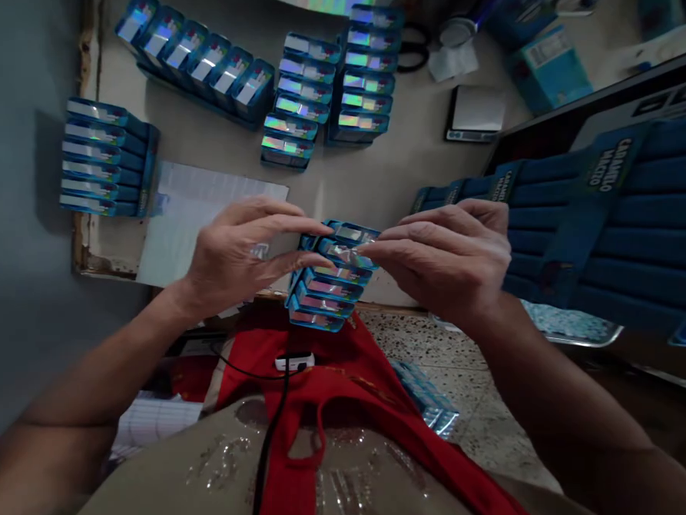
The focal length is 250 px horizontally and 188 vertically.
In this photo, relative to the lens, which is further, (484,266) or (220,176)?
(220,176)

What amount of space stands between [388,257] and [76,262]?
0.60 m

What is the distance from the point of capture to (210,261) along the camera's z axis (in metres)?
0.15

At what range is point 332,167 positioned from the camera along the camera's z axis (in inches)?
19.40

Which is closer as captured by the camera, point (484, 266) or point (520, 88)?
point (484, 266)

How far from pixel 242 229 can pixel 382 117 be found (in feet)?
1.29

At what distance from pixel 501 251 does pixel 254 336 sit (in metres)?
0.55

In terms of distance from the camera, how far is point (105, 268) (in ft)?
1.39

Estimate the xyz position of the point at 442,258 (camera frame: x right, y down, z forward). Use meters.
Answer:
(0.061, 0.001, 0.175)

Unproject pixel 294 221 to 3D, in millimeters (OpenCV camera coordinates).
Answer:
(-35, -33, 170)

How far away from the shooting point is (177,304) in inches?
6.87

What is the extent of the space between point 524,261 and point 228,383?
494mm

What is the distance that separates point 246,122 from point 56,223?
0.42 m

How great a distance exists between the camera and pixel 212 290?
0.17 meters

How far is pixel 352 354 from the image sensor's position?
1.681 feet

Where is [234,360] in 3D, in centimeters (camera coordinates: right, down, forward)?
(-21.5, 27.3, 45.5)

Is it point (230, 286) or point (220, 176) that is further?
point (220, 176)

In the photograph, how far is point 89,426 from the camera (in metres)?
0.19

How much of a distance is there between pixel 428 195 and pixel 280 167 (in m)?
0.30

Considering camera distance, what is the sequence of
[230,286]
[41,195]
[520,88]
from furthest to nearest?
[520,88] → [41,195] → [230,286]

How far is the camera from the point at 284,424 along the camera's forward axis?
186 mm

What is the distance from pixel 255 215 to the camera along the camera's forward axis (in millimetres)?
171

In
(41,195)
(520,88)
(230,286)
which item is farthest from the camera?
(520,88)
